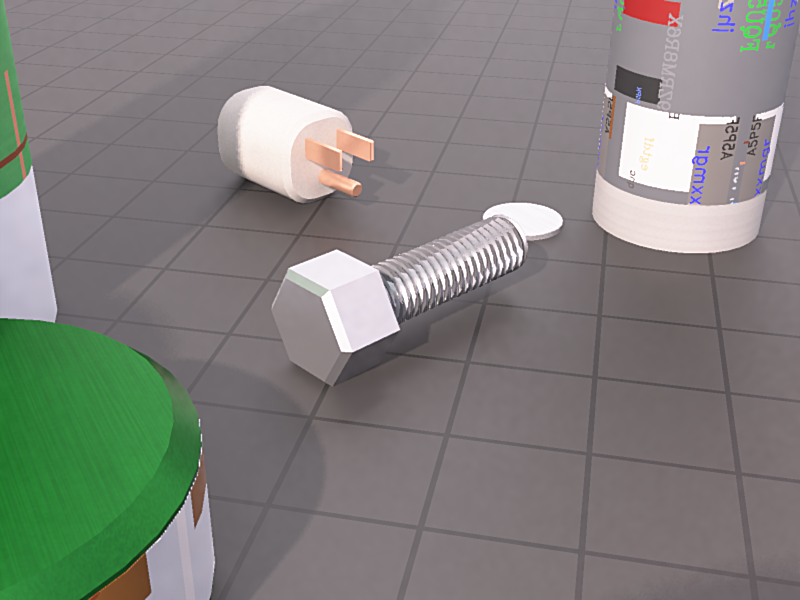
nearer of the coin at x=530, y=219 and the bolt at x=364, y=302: the bolt
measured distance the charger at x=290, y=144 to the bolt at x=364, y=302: 100 millimeters
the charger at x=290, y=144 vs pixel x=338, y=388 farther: the charger at x=290, y=144
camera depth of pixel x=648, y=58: 276 millimeters
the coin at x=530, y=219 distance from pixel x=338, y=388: 106 millimeters
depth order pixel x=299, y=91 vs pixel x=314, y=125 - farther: pixel x=299, y=91
